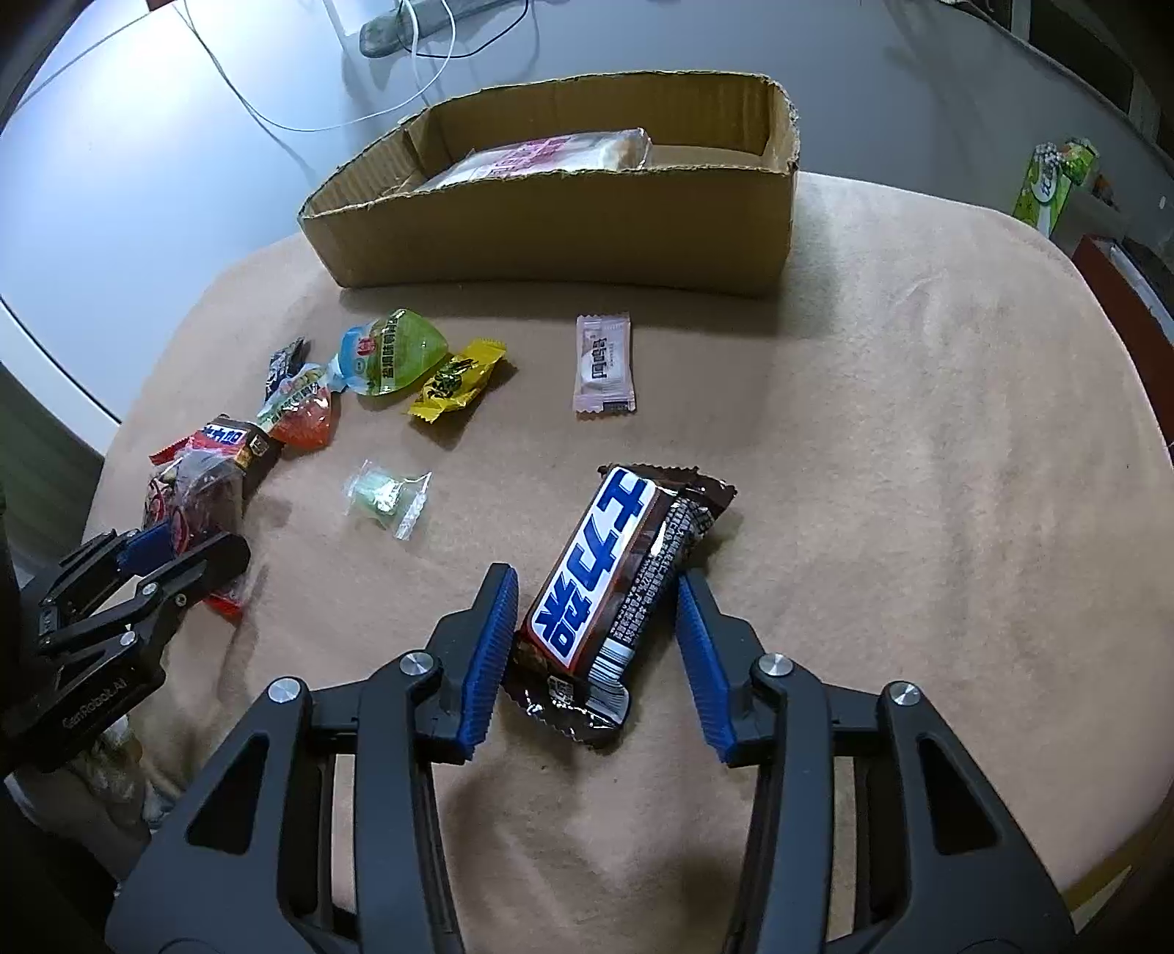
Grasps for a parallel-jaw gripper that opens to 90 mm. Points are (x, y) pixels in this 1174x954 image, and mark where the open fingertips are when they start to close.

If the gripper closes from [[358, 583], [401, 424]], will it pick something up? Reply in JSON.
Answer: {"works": false, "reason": "slips"}

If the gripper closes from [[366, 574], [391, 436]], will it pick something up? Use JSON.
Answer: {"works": false, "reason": "slips"}

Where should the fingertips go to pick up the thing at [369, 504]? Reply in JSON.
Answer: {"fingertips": [[321, 488], [452, 510]]}

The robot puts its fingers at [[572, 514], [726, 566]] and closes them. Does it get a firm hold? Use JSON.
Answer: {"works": true}

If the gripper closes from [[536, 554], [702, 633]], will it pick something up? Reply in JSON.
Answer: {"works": true}

